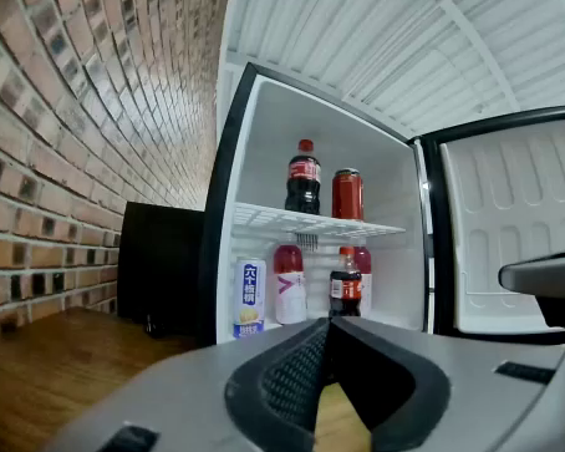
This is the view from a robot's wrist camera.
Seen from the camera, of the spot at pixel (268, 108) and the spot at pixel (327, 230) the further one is the spot at pixel (327, 230).
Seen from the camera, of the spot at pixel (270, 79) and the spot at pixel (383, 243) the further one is the spot at pixel (383, 243).
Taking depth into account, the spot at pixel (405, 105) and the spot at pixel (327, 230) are 234.9 cm apart.
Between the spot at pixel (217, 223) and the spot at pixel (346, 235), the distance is 33.2 cm.
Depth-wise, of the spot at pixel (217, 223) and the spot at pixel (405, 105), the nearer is the spot at pixel (217, 223).
